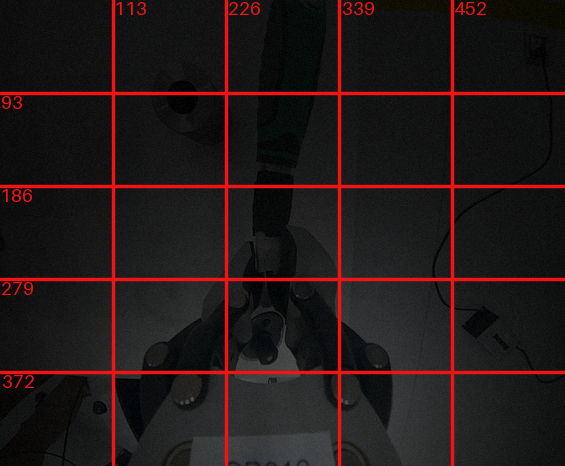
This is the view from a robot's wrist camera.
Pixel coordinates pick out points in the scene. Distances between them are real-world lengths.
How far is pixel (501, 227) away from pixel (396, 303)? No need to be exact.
Close to 49cm.
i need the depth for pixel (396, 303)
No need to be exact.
I'd estimate 86cm.
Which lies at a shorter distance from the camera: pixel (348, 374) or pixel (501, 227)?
Pixel (348, 374) is nearer.
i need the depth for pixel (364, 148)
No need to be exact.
72cm.
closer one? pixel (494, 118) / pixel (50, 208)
Pixel (50, 208).
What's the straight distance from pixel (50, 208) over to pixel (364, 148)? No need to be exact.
Around 78cm.
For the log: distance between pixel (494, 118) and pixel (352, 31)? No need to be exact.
Approximately 92cm.
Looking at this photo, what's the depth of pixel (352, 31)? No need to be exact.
Around 15cm.
